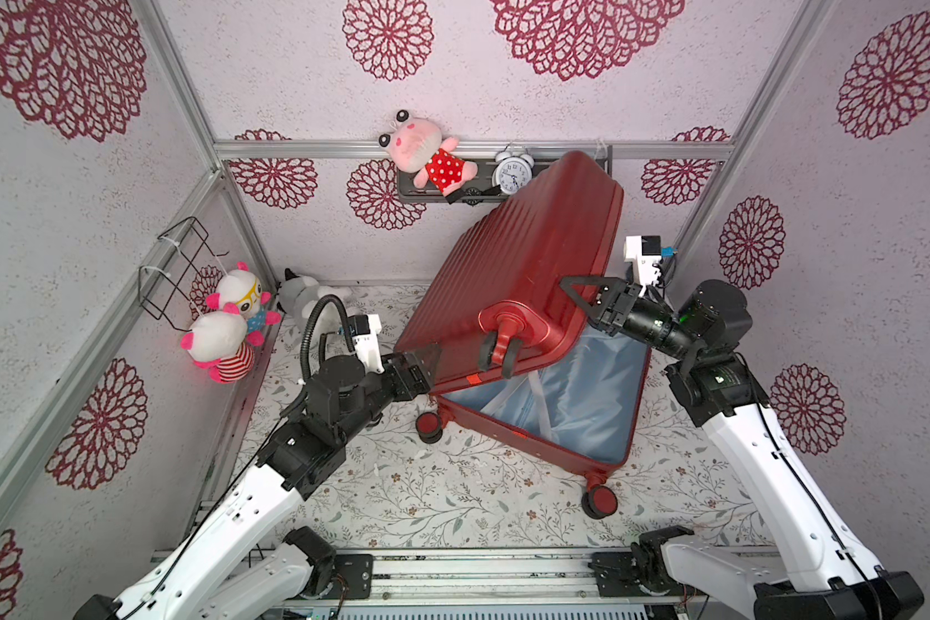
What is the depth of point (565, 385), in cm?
99.4
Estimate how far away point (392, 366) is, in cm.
59.4
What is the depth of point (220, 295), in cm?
94.6
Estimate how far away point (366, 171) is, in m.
1.01
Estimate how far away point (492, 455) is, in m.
0.91
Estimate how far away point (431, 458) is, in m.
0.90
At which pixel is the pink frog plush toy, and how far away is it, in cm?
(422, 150), 84.9 cm
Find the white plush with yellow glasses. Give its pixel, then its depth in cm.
(238, 292), 95.2 cm
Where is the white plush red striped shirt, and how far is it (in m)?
(214, 340), 0.867 m
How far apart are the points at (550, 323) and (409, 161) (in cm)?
49.6
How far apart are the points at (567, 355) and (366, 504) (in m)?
0.53
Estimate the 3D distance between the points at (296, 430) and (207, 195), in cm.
64.5
